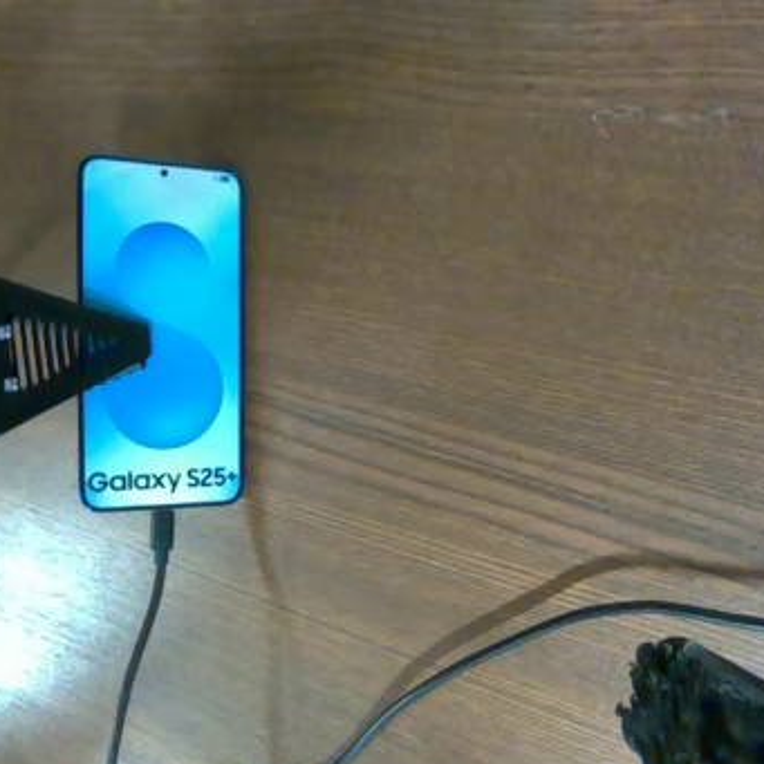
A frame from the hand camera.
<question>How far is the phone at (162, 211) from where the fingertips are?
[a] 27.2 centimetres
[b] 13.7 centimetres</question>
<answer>[a] 27.2 centimetres</answer>
